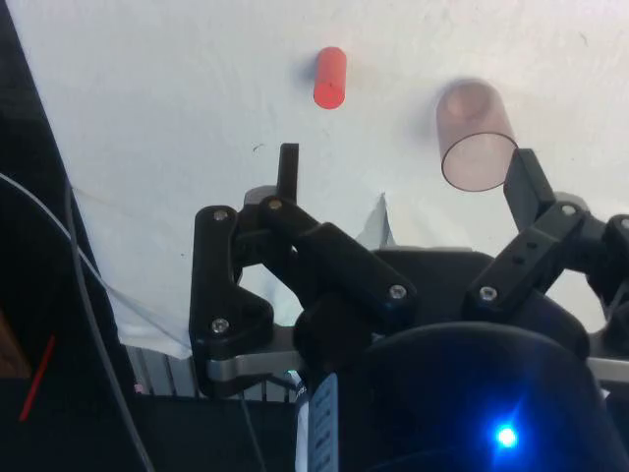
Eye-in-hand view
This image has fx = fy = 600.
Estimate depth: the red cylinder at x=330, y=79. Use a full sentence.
Looking through the camera, the red cylinder at x=330, y=79 is about 52.7 cm away.
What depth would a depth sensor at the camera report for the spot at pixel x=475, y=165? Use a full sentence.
From the lens, the spot at pixel x=475, y=165 is about 59.5 cm away.
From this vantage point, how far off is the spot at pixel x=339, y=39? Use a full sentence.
The spot at pixel x=339, y=39 is at a depth of 55.9 cm.
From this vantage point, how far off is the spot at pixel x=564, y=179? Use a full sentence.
The camera is separated from the spot at pixel x=564, y=179 by 67.0 cm.
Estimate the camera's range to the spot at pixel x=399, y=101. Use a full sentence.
The estimated depth of the spot at pixel x=399, y=101 from the camera is 60.5 cm.
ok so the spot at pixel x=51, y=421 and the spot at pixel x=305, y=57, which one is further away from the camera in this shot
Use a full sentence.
Of the spot at pixel x=51, y=421 and the spot at pixel x=305, y=57, the one farther from the camera is the spot at pixel x=51, y=421.
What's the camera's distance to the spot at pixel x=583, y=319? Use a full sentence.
The spot at pixel x=583, y=319 appears at a camera distance of 85.6 cm.
